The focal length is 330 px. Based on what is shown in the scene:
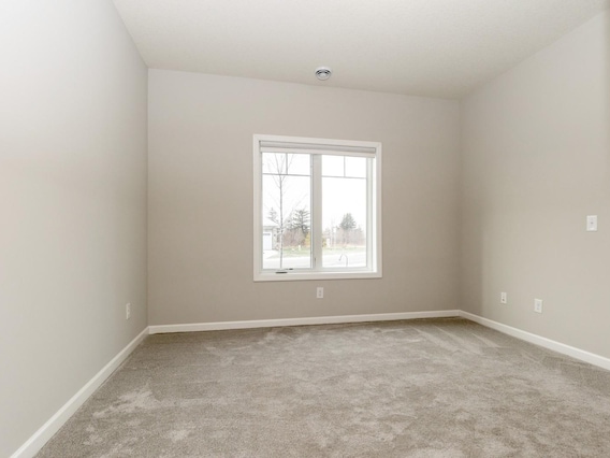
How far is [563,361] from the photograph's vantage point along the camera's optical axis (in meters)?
2.51

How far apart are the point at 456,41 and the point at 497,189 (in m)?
1.51

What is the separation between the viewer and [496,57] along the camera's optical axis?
3.06m

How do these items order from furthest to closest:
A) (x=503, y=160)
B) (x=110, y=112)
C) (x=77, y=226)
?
(x=503, y=160), (x=110, y=112), (x=77, y=226)

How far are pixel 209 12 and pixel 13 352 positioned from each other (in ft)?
7.95

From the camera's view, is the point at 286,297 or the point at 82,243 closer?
the point at 82,243

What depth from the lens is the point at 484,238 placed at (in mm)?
3589

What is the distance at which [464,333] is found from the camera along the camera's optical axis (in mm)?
3254

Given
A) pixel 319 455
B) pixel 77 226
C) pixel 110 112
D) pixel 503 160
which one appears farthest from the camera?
pixel 503 160

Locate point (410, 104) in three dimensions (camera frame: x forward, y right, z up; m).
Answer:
(3.90, 1.25, 1.46)

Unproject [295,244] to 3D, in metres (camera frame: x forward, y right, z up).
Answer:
(3.73, -0.10, -0.18)

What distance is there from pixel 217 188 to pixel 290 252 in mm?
1048

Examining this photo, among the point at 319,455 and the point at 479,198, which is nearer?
the point at 319,455

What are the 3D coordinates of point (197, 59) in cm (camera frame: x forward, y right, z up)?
(312, -102, 160)

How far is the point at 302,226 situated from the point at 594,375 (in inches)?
107

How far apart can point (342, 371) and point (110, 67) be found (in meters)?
2.70

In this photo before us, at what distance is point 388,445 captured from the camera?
1.51 m

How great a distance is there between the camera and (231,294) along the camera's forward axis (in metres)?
3.44

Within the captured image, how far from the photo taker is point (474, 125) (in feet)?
12.4

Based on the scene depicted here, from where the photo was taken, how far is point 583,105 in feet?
8.45

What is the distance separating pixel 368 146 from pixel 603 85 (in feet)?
6.57

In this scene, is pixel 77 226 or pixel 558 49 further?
pixel 558 49

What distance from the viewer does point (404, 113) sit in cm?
388
